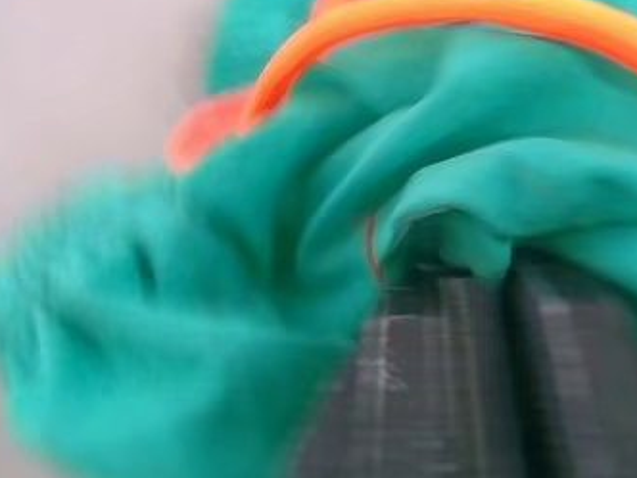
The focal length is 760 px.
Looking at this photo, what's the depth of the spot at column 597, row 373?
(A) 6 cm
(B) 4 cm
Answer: (A) 6 cm
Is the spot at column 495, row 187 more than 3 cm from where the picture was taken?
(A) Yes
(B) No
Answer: (A) Yes
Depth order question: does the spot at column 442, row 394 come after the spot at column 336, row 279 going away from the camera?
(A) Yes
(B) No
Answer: (B) No
